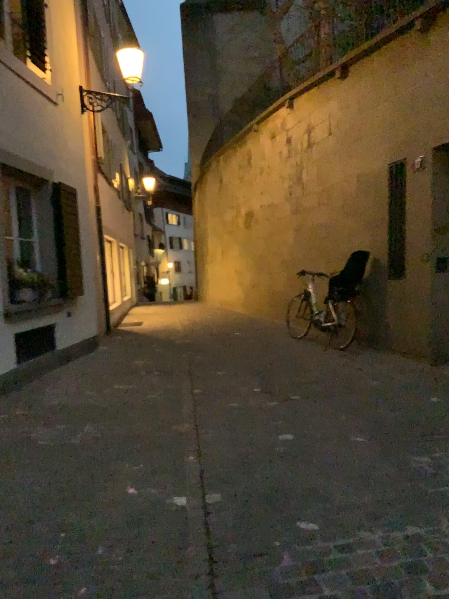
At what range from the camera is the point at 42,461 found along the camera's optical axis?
3.30 m

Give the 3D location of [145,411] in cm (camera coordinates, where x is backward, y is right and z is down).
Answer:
(-432, -68, 103)

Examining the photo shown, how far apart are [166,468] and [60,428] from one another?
1.13 m

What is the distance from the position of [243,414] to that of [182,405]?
0.62 m

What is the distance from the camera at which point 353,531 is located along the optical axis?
235 cm

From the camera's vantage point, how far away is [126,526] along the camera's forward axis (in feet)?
8.23

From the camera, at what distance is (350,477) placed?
2.89 m

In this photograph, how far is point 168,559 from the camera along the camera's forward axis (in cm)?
222

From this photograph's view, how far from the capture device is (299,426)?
3.84 meters

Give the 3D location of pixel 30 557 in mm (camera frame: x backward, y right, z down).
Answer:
(-2230, -865, 1182)

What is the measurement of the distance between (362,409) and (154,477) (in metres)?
1.89

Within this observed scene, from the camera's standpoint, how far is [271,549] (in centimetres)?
226

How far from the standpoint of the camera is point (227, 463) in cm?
325

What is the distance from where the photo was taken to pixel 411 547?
2191mm

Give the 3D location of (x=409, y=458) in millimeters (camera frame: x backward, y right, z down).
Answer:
(-3078, 1149, 1024)
